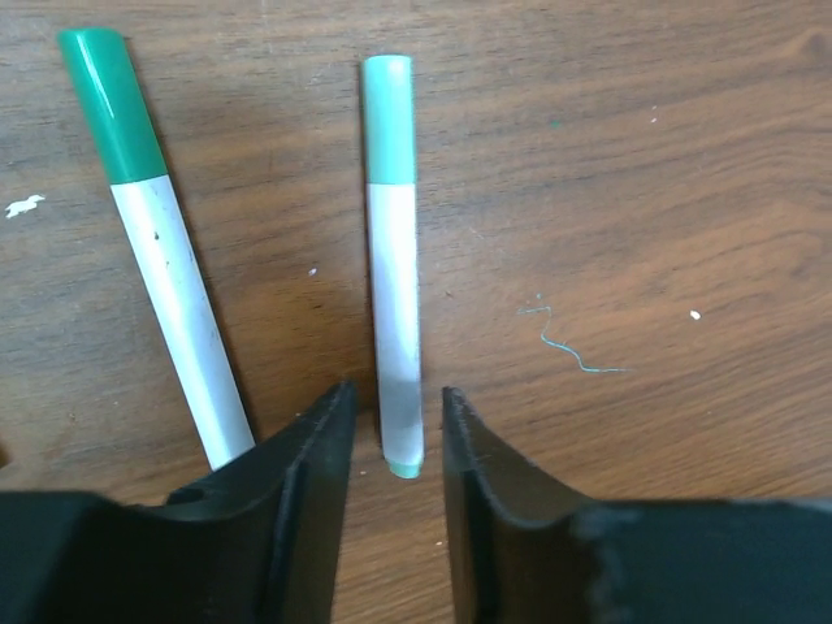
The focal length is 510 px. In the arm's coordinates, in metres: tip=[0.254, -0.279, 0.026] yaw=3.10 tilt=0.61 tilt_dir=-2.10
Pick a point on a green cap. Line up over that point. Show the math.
Green cap: at (96, 57)
Spot straight below the gripper: (393, 395)
Offset right in the picture ≈ -0.063 m
Offset up in the picture ≈ 0.086 m
Picture right, in the arm's axes = (cos(yaw), sin(yaw)) = (cos(3.10), sin(3.10)) = (-0.999, 0.042)
Picture up, in the arm's axes = (-sin(yaw), cos(yaw)) = (-0.042, -0.999)
Move = offset right × picture right + offset up × picture up = -0.063 × (-0.999, 0.042) + 0.086 × (-0.042, -0.999) = (0.059, -0.089) m
Target = tip + move = (0.254, -0.279) + (0.059, -0.089) = (0.313, -0.368) m
Distance to move = √(0.059² + (-0.089)²) = 0.107 m
Lined up before the move (within 0.02 m)? 0.107 ≥ 0.02, so no
